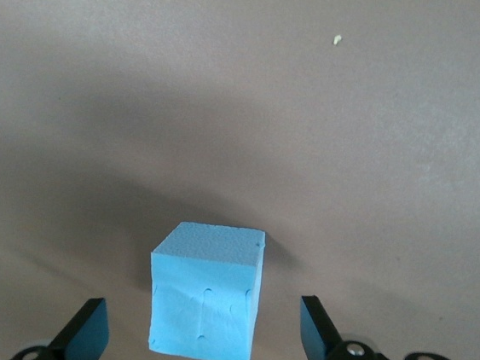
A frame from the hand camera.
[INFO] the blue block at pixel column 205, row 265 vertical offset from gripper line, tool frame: Up 2.1 cm.
